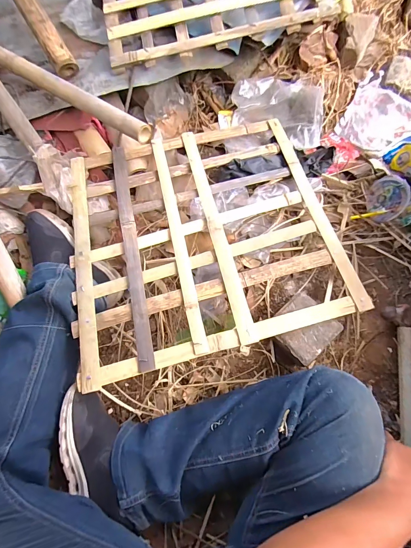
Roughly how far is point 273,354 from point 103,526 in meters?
0.375

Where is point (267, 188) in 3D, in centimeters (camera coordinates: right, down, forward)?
(14.3, -19.7, 68.4)

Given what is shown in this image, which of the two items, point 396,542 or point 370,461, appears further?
point 370,461

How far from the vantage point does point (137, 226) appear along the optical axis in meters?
0.710

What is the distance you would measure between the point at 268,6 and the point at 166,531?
1.108 metres

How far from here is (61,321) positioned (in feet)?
1.836

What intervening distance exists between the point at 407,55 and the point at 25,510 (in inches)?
47.19

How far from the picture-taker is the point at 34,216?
635mm

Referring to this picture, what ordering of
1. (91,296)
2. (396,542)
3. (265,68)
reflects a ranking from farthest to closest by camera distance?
(265,68) → (91,296) → (396,542)

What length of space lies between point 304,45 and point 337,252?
589mm

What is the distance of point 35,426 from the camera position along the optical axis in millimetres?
462

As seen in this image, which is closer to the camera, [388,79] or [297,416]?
[297,416]

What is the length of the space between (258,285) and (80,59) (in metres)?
0.758

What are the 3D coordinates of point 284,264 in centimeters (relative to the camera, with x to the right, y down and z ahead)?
(15.1, -1.8, 56.9)

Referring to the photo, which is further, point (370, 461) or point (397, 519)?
point (370, 461)

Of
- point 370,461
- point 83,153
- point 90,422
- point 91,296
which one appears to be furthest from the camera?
point 83,153

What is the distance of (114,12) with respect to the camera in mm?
751

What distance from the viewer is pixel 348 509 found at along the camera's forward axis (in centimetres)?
33.7

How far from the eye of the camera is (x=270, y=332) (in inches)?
20.05

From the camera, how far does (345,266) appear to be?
550 mm

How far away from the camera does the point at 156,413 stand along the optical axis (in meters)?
0.555

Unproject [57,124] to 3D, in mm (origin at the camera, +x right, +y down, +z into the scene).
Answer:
(-376, -381, 755)

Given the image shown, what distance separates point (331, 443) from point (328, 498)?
0.214 ft
